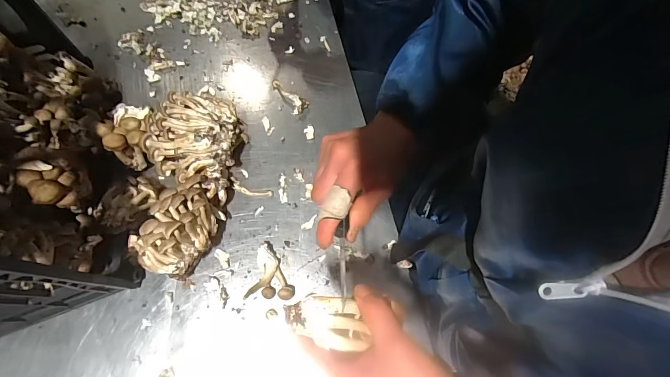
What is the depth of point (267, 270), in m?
0.58
